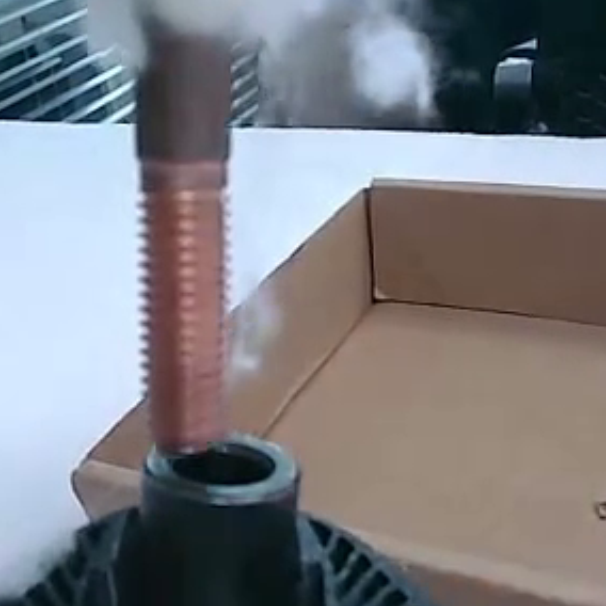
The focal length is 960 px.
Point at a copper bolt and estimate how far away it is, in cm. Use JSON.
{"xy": [188, 77], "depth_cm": 9.1}
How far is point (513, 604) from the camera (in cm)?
14.9
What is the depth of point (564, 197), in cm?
26.5
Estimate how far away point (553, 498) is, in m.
0.229
